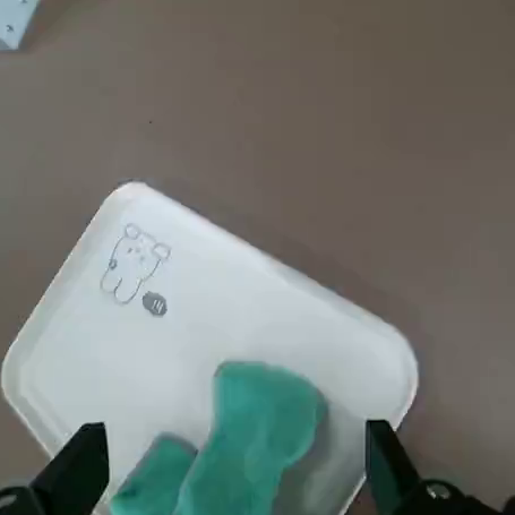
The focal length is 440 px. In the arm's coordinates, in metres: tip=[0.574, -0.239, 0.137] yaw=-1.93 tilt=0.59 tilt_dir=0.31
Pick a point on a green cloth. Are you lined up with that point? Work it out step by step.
Green cloth: at (143, 505)
Spot straight below the gripper: (332, 422)
Error right in the image ≈ -0.119 m
Error up in the image ≈ -0.049 m
Image right, in the arm's axes = (cos(yaw), sin(yaw)) = (cos(-1.93), sin(-1.93)) = (-0.352, -0.936)
Image up, in the arm's axes = (-sin(yaw), cos(yaw)) = (0.936, -0.352)
Move = error right * image right + error up * image up = -0.119 * (-0.352, -0.936) + (-0.049) * (0.936, -0.352) = (-0.004, 0.129) m
New position = tip + move = (0.574, -0.239) + (-0.004, 0.129) = (0.570, -0.110) m
Distance to move = sqrt((-0.004)^2 + 0.129^2) = 0.129 m
Lined up (within 0.02 m)? 0.129 >= 0.02, so no
